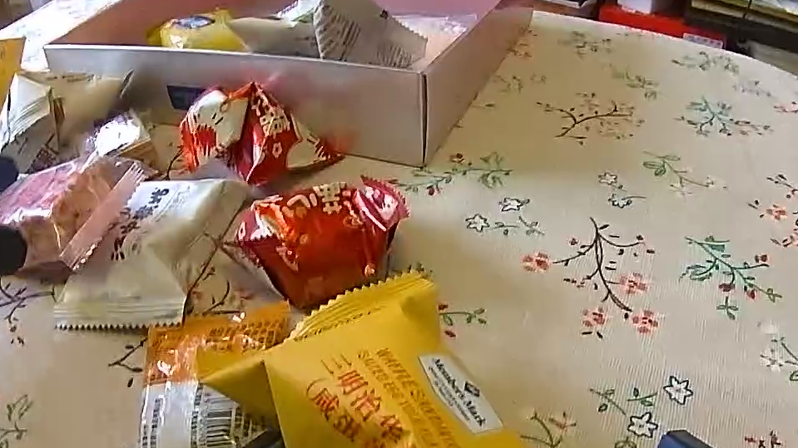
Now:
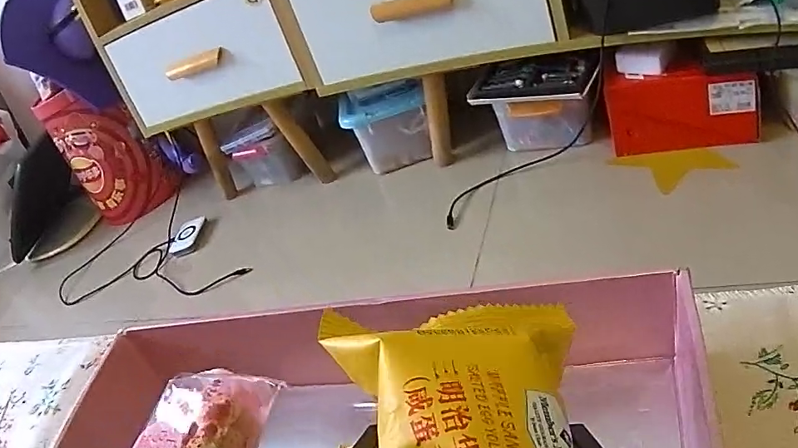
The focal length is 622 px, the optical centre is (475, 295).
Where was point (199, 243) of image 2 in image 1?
hidden
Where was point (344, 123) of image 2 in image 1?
out of view
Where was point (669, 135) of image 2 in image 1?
hidden
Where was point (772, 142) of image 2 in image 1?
hidden
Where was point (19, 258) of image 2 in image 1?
hidden
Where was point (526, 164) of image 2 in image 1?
hidden
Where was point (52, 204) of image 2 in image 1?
out of view
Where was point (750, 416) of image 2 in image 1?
[549, 45]
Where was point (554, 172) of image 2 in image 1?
hidden
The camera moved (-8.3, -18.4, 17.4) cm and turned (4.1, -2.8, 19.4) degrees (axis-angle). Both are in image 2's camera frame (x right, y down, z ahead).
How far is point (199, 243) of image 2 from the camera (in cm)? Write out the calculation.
In image 1: hidden, so can't triangulate
Depth ≈ 105.6 cm
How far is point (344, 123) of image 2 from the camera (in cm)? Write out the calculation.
In image 1: out of view, so can't triangulate
Depth ≈ 98.3 cm
